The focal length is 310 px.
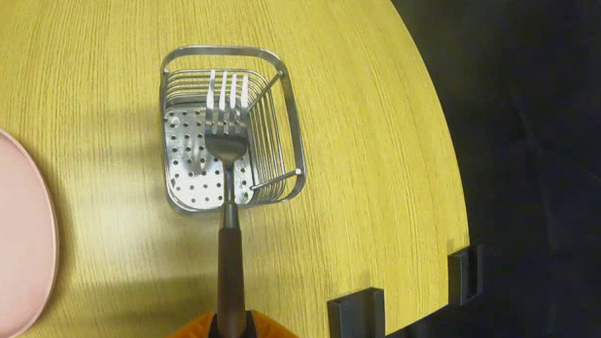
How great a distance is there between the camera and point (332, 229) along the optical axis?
29.7 cm

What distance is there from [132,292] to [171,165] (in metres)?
0.12

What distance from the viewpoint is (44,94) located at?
0.20 metres

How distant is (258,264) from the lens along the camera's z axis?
0.838ft

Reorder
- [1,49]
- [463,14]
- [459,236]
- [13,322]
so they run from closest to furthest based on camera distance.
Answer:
[13,322], [1,49], [459,236], [463,14]

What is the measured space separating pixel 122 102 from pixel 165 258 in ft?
0.53

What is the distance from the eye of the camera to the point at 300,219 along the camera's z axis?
28.4 centimetres

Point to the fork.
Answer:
(228,219)

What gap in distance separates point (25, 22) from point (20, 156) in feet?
0.65

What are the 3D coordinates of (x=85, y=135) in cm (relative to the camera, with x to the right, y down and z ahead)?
(-17.8, -3.6, 21.7)

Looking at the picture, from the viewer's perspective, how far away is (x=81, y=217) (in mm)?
200

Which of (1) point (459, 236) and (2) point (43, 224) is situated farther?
(1) point (459, 236)

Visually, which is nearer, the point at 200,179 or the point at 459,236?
the point at 200,179

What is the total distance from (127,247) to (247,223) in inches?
4.06

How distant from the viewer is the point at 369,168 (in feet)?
1.11

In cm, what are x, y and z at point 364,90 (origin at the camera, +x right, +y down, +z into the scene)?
(8.0, -10.9, 36.7)

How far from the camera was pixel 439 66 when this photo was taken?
0.66 m

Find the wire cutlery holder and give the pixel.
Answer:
[288,112]

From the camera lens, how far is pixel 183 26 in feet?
0.93
